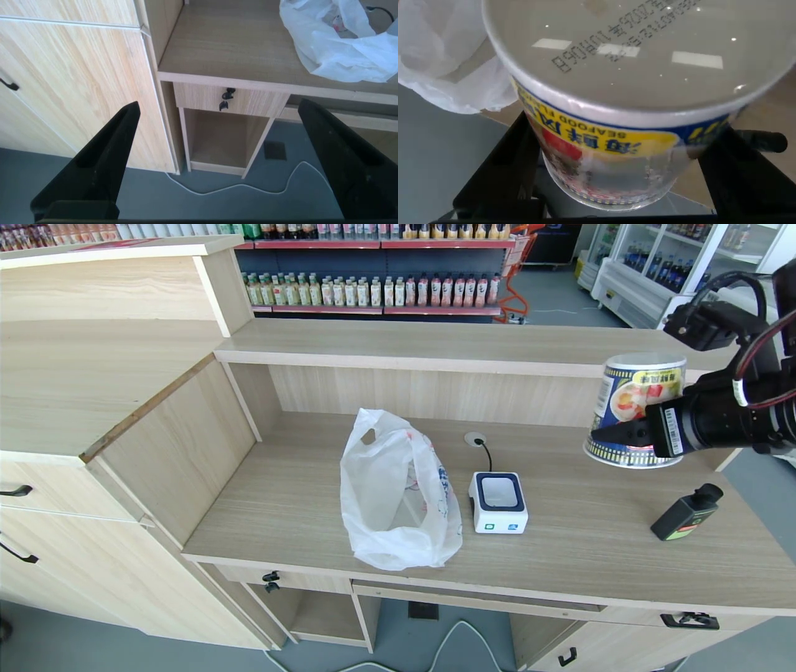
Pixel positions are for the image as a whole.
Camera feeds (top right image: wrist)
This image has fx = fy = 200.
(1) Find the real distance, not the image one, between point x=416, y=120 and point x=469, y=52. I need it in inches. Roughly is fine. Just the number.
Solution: 35
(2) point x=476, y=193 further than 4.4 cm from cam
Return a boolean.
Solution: True
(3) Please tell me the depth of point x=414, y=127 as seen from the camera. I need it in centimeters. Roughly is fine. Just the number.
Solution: 101
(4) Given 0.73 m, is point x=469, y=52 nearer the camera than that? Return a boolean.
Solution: True
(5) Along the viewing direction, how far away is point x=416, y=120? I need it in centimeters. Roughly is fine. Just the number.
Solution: 102
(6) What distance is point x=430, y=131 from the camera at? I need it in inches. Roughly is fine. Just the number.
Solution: 40
